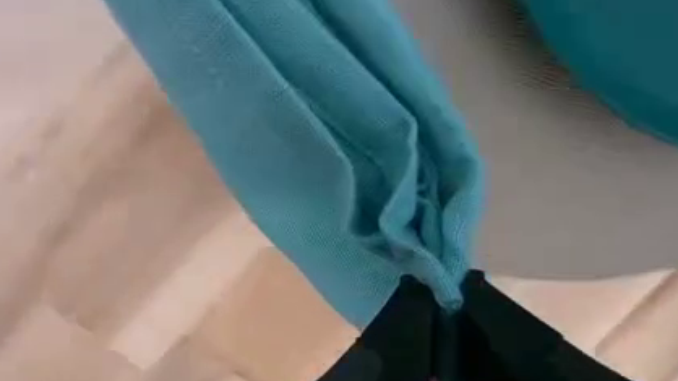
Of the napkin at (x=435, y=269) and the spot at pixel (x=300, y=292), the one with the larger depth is the spot at pixel (x=300, y=292).
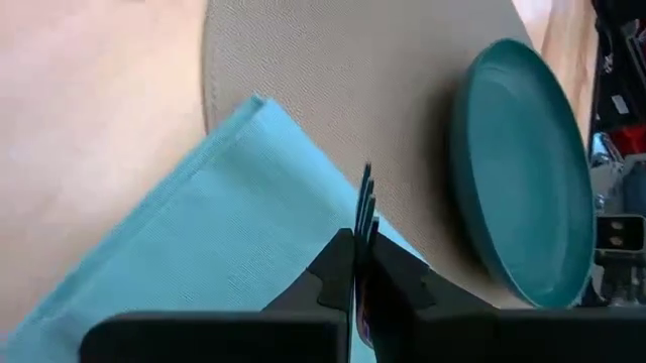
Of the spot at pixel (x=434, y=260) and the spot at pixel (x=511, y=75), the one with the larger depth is the spot at pixel (x=511, y=75).
